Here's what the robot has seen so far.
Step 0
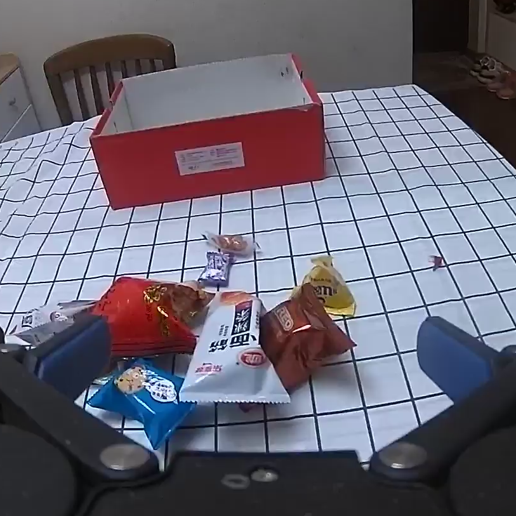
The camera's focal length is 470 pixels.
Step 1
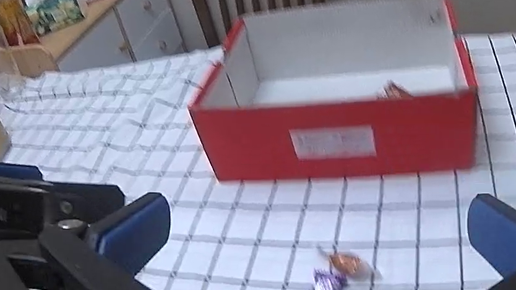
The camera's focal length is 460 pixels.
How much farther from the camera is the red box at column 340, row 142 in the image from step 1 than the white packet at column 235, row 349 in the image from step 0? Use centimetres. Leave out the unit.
13.1
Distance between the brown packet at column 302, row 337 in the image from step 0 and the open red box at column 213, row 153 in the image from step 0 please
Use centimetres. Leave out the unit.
28.8
